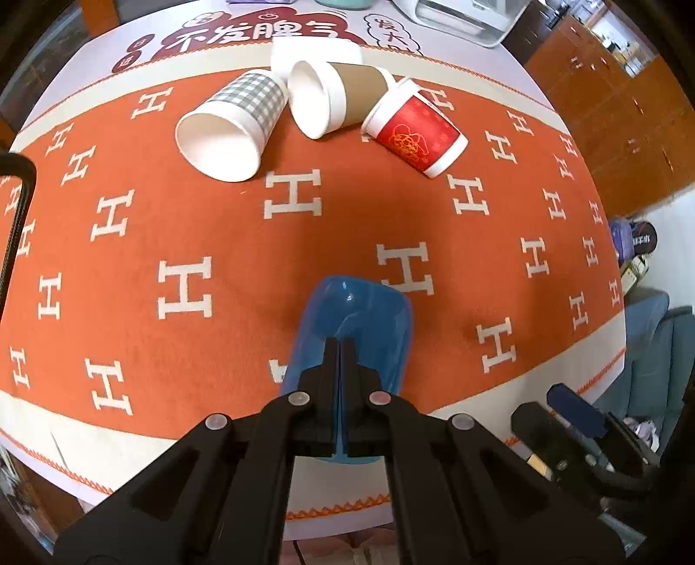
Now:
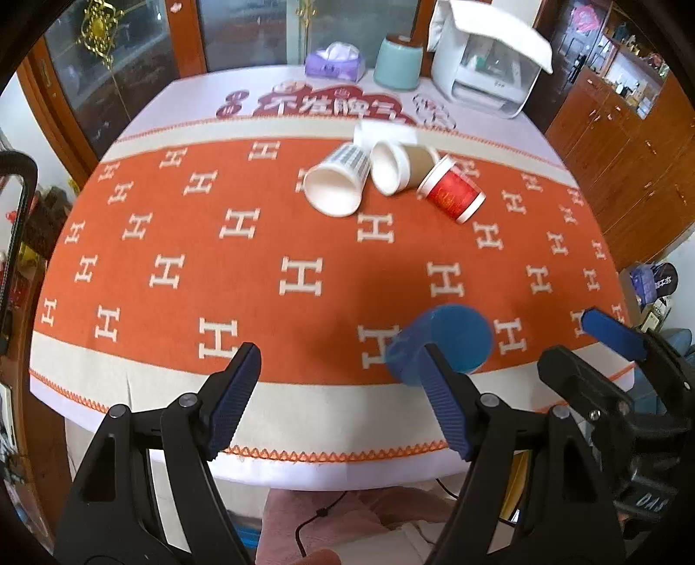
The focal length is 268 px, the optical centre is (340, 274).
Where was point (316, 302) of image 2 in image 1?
[206, 328]
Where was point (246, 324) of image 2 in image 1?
[128, 365]
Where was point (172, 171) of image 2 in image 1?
[55, 158]
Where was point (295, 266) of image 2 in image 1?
[175, 273]
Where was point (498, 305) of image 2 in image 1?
[482, 301]
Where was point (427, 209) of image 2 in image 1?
[377, 157]
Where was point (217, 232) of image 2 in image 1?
[89, 234]
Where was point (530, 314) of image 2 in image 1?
[523, 308]
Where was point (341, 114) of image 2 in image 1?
[261, 38]
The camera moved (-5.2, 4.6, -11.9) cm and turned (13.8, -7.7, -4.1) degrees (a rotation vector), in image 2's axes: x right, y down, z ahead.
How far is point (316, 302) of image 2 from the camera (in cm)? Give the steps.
In image 1: (206, 328)
Lens distortion: too large to triangulate
Estimated depth ≈ 29.5 cm
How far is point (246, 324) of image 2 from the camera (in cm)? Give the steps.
In image 1: (128, 365)
Lens distortion: too large to triangulate
Estimated depth ≈ 27.6 cm
